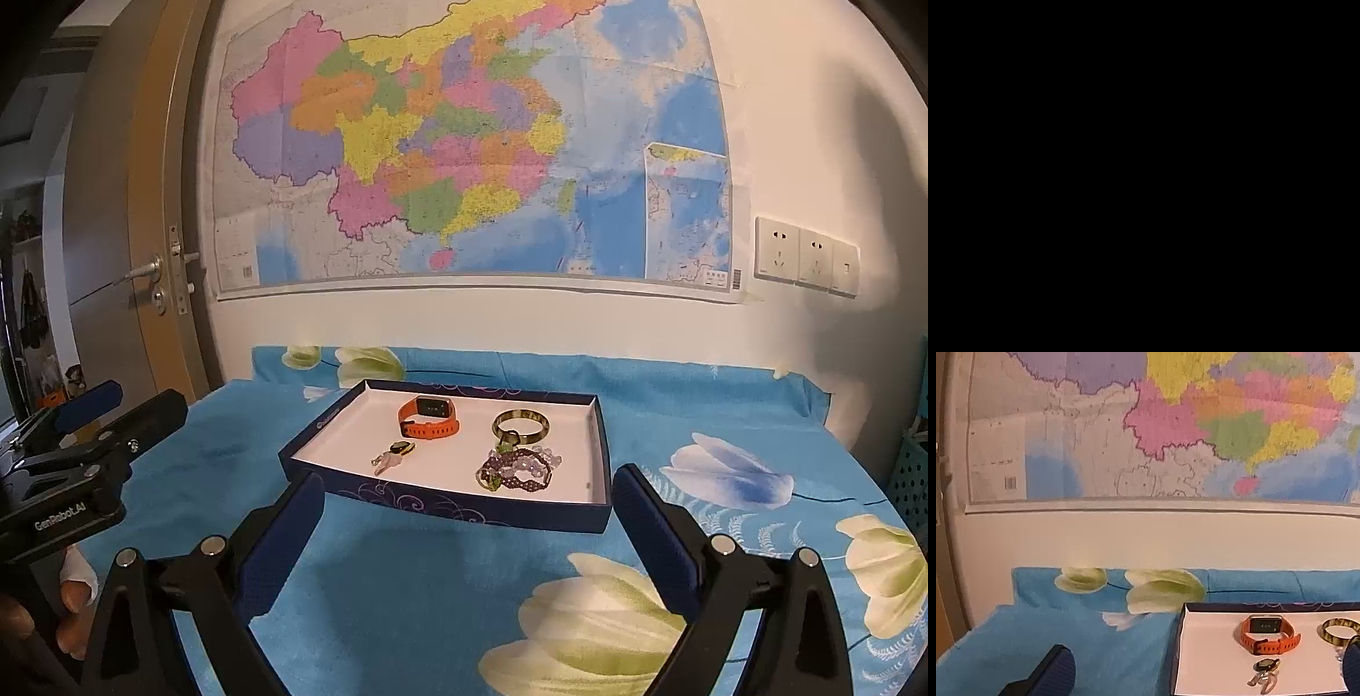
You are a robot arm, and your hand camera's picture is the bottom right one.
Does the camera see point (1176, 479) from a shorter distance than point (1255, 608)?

no

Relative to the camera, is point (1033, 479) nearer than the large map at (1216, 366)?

no

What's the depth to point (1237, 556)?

Roughly 497 millimeters.

